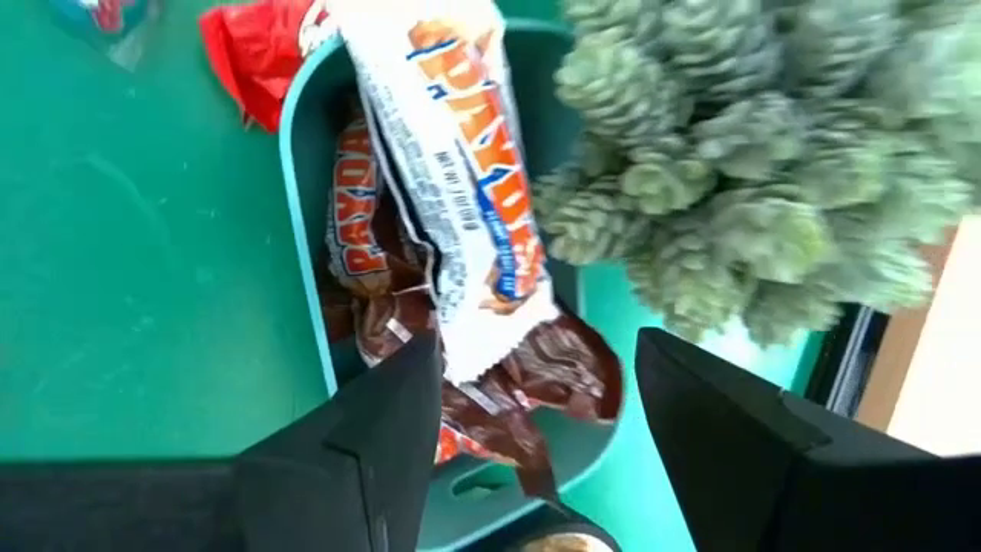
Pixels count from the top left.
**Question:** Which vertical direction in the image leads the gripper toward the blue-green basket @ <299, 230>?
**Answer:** up

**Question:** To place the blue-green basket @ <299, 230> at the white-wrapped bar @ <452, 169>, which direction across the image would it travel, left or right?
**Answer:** right

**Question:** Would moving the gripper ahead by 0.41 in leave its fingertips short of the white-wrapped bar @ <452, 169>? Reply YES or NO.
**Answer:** YES

